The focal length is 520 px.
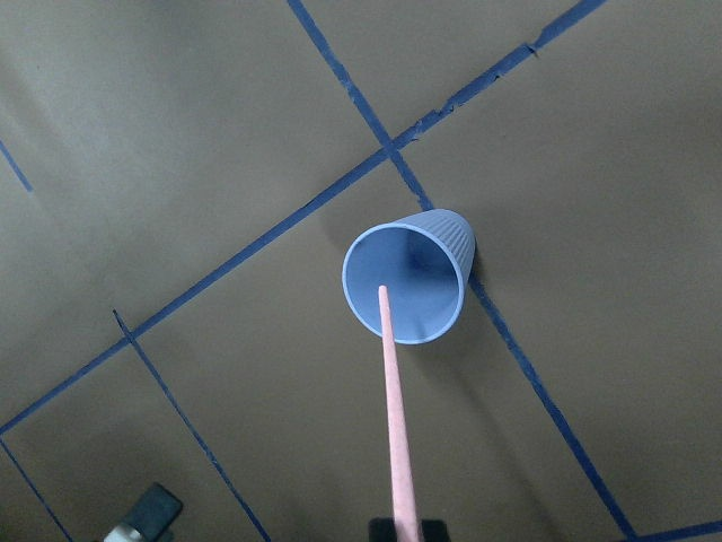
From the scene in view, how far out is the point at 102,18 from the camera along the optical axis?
1.606 ft

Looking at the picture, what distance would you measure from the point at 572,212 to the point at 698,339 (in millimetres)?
130

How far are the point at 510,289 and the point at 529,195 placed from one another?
78mm

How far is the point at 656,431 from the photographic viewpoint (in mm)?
415

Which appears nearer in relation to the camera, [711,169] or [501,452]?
[711,169]

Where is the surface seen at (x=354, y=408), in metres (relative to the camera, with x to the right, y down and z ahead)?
(-0.007, 0.140, 0.525)

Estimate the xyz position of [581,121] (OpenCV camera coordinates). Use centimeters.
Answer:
(15.4, -10.4, 36.4)

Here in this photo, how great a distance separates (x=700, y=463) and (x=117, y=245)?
0.59 meters

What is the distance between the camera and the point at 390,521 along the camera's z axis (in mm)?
147

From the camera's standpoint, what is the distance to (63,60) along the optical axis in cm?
52.3

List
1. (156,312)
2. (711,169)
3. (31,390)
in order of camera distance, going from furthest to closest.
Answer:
(31,390)
(156,312)
(711,169)

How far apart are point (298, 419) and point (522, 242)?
306 millimetres

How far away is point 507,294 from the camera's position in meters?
0.43

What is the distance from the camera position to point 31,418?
758 mm

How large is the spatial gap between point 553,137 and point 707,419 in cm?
24.6

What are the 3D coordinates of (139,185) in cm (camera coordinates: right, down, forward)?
(-22.9, -8.6, 53.8)

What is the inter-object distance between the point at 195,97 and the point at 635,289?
40.6cm

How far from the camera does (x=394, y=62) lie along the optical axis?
0.40 metres

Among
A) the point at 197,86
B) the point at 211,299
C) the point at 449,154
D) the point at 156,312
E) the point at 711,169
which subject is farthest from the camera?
the point at 156,312

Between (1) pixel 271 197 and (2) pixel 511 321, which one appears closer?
(2) pixel 511 321

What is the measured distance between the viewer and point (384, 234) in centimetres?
36.4

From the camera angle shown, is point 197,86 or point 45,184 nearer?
point 197,86

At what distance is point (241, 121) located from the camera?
1.534 feet
